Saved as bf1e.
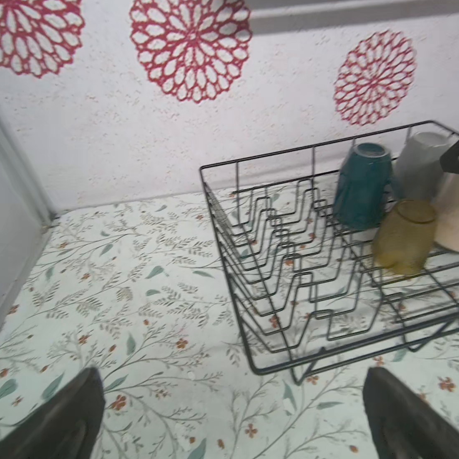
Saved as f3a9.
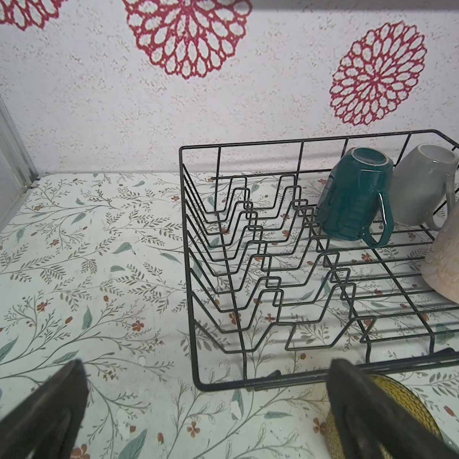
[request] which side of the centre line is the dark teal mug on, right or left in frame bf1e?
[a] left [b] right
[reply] b
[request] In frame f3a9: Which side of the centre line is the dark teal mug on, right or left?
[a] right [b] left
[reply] a
